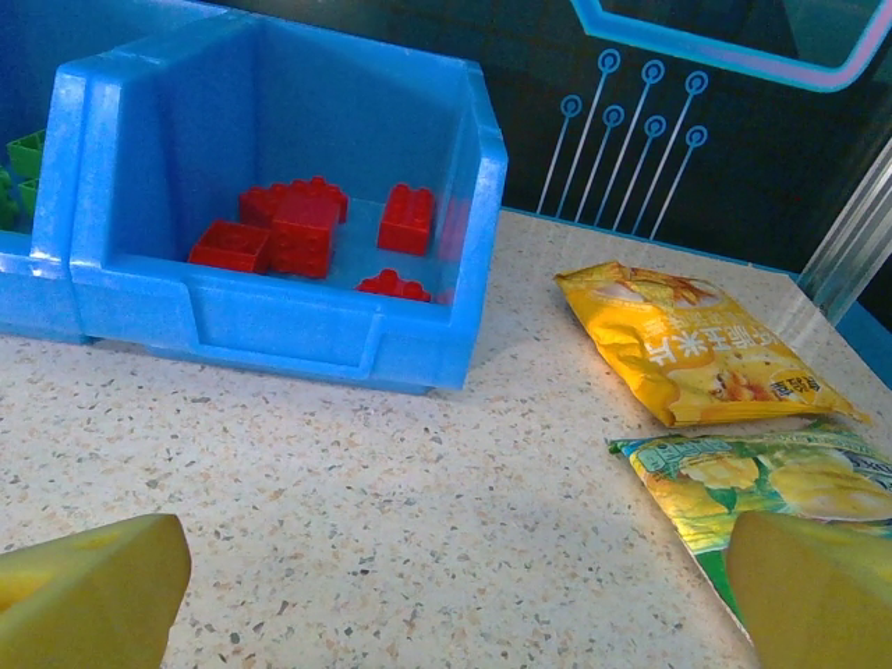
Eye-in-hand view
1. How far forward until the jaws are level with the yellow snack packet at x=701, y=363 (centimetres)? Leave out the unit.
19.2
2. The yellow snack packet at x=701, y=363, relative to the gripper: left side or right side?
right
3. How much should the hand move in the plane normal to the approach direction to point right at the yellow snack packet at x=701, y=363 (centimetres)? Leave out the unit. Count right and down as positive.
[13.6, 7.0]
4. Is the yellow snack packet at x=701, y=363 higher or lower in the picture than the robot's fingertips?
higher
